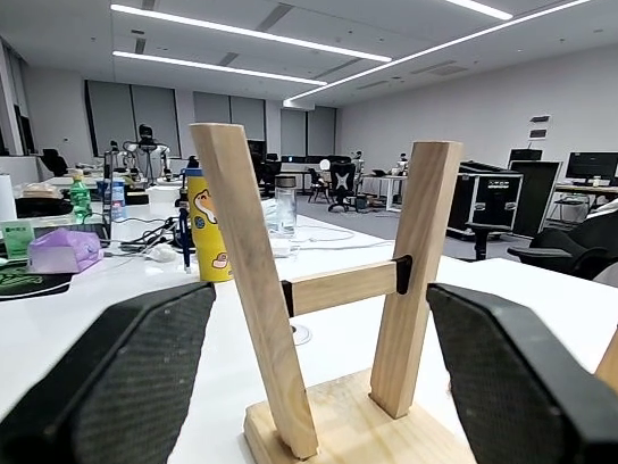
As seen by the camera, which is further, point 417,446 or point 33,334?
point 33,334

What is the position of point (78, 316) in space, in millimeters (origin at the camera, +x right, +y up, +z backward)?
(-330, -122, -492)

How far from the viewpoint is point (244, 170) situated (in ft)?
0.605

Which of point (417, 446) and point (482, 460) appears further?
point (417, 446)

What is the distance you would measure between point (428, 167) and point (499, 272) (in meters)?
0.549

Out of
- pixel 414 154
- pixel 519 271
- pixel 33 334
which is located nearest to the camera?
pixel 414 154

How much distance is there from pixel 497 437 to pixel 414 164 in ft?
0.787

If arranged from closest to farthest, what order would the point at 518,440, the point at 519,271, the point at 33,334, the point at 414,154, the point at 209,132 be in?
the point at 518,440 → the point at 209,132 → the point at 414,154 → the point at 33,334 → the point at 519,271

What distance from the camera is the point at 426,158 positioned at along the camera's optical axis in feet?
0.886

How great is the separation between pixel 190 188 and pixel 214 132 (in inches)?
18.86

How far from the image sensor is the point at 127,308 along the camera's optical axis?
6.9 cm

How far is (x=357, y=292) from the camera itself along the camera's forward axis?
243 millimetres

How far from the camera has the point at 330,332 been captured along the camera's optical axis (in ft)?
1.458

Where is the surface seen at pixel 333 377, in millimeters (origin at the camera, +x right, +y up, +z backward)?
(26, -152, -346)

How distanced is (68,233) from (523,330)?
83.9cm

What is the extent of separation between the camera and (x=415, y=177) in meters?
0.276

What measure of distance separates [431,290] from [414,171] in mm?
201

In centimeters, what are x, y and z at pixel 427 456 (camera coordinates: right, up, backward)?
(8.2, -15.4, -22.1)

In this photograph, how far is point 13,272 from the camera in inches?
27.09

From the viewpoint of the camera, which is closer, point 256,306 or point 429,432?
point 256,306

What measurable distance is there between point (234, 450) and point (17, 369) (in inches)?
10.94

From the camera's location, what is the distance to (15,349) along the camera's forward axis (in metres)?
0.402

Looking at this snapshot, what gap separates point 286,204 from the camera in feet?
3.452
